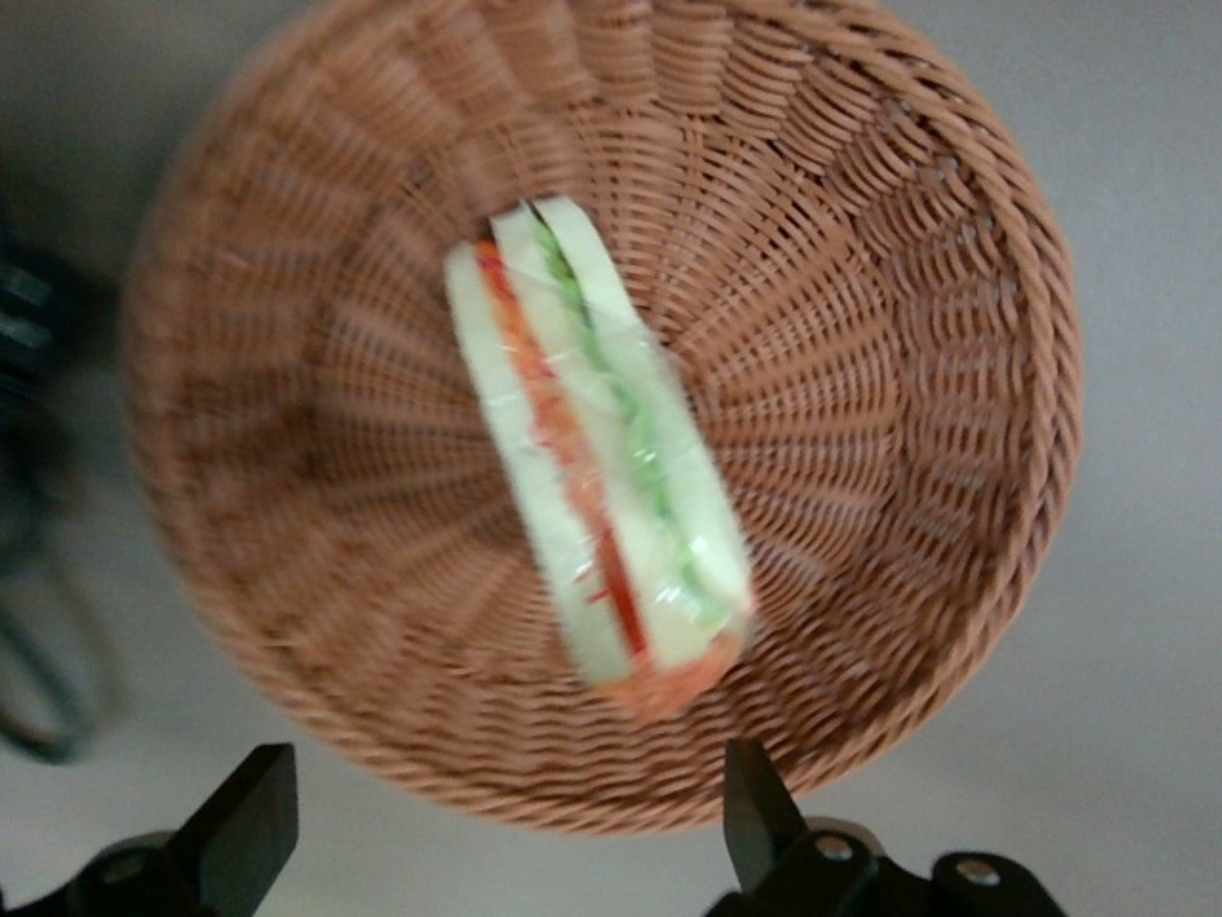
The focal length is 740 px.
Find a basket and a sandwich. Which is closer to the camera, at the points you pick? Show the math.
Basket: pixel (881, 365), depth: about 25.9 cm
Sandwich: pixel (602, 459), depth: about 18.4 cm
Depths: 18.4 < 25.9
Answer: sandwich
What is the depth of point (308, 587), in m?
0.254
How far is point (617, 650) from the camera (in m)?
0.182
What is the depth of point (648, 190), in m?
0.238
